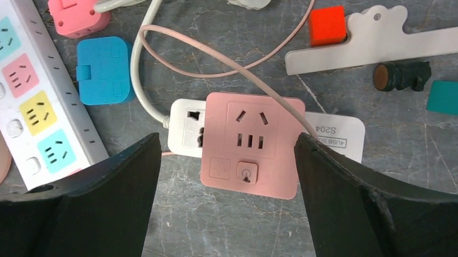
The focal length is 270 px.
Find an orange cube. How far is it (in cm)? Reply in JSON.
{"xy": [327, 24], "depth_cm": 21.6}
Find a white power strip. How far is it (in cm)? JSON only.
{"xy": [42, 117], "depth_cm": 25.9}
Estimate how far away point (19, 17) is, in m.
0.26
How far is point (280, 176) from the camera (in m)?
0.16
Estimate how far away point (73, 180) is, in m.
0.08
